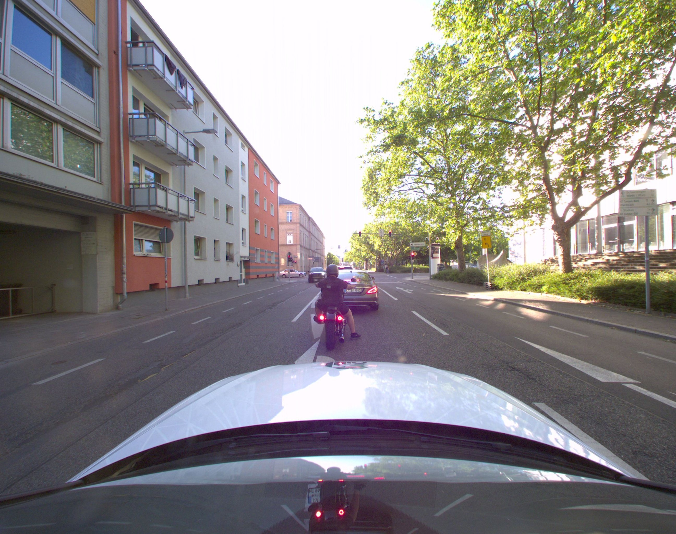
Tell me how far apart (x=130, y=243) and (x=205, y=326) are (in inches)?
238

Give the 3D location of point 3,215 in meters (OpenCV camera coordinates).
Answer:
(-9.17, -1.34, 6.84)

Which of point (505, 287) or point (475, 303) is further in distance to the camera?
point (505, 287)

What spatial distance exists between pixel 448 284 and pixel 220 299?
16.1 metres

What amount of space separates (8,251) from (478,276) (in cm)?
2236

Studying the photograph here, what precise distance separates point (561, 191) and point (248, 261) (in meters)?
21.6

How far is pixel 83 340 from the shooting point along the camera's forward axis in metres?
6.05

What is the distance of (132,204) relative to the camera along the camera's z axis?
9.97m

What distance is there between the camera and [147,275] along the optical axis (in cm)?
1083

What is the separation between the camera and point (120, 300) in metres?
9.72

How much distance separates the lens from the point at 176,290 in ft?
42.6

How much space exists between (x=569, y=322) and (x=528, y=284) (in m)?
6.18

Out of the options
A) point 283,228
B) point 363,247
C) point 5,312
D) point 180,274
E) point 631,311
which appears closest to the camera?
point 631,311

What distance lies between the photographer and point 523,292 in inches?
488

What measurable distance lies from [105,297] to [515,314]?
14.1m

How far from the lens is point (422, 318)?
24.3ft

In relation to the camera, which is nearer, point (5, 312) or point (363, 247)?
point (5, 312)

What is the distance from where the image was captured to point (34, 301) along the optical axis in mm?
9100

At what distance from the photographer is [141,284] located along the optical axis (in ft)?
34.4

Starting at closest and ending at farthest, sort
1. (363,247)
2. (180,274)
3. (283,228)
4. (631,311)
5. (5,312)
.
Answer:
(631,311)
(5,312)
(180,274)
(283,228)
(363,247)

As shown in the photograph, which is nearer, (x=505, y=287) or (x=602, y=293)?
(x=602, y=293)

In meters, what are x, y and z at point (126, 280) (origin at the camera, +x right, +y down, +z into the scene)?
(-8.21, 0.57, 9.59)

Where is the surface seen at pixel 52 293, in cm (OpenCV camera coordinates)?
(-1042, 101, 909)
